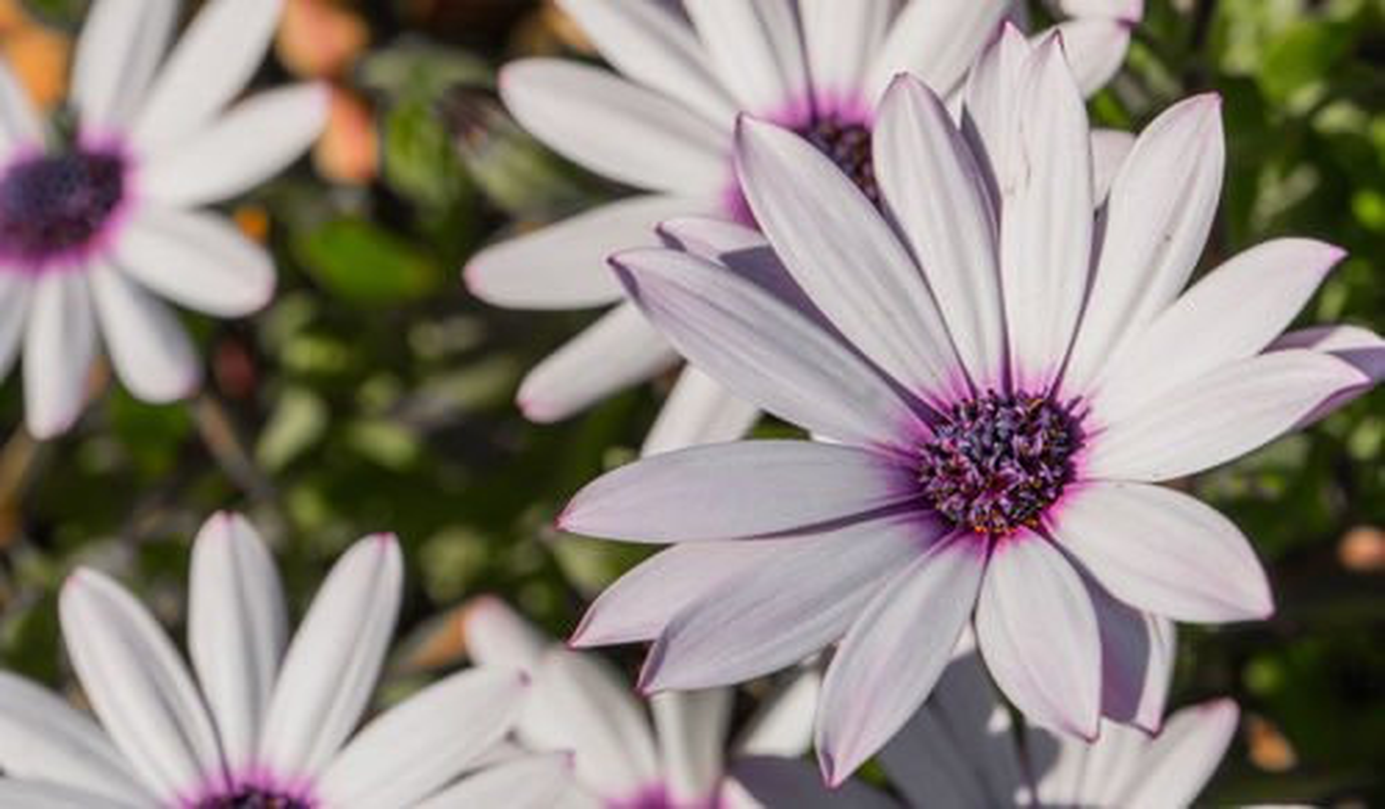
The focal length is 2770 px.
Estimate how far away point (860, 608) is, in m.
0.207
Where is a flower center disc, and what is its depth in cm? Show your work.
Pixel: (998, 461)
Endpoints: (926, 497), (1076, 422)
Apparent size = sqrt((1076 - 926)^2 + (497 - 422)^2) = 168 px
Physical size ≈ 1.3 cm
Depth = focal length * physical size / apparent size = 2770 * 1.3 / 168 = 21.4 cm
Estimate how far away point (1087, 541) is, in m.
0.207
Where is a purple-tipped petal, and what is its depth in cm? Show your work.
Pixel: (738, 491)
Endpoints: (563, 513), (915, 475)
Apparent size = sqrt((915 - 563)^2 + (513 - 475)^2) = 354 px
Physical size ≈ 2.6 cm
Depth = focal length * physical size / apparent size = 2770 * 2.6 / 354 = 20.3 cm
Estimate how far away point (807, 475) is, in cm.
21.1
